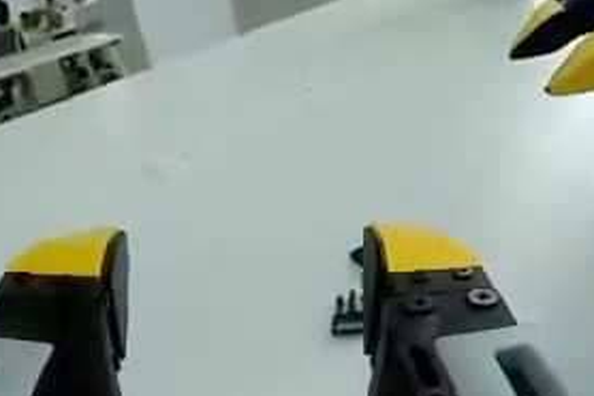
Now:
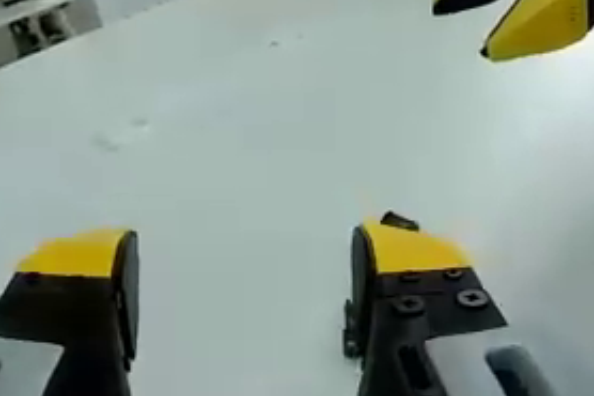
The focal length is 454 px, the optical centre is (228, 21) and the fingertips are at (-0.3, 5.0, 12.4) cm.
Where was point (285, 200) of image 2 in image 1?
[309, 220]
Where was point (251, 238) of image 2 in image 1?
[276, 249]
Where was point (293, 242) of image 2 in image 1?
[314, 261]
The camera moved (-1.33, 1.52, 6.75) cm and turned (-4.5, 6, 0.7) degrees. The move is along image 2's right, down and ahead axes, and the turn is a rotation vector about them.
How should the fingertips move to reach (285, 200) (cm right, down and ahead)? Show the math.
In image 1: (309, 220)
Lens distortion: too large to triangulate
Depth by eye ≈ 25.8 cm
Right of the camera ≈ 3.4 cm
Down from the camera ≈ 10.8 cm
From the fingertips = (right, down, depth) − fingertips = (3.4, 10.8, 25.8) − (-0.3, 5.0, 12.4) = (3.7, 5.8, 13.4) cm
Between the fingers? no
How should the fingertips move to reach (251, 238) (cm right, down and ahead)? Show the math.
In image 1: (276, 249)
Lens distortion: too large to triangulate
Depth by eye ≈ 23.1 cm
Right of the camera ≈ 1.2 cm
Down from the camera ≈ 12.0 cm
From the fingertips = (right, down, depth) − fingertips = (1.2, 12.0, 23.1) − (-0.3, 5.0, 12.4) = (1.5, 7.0, 10.7) cm
Between the fingers? no
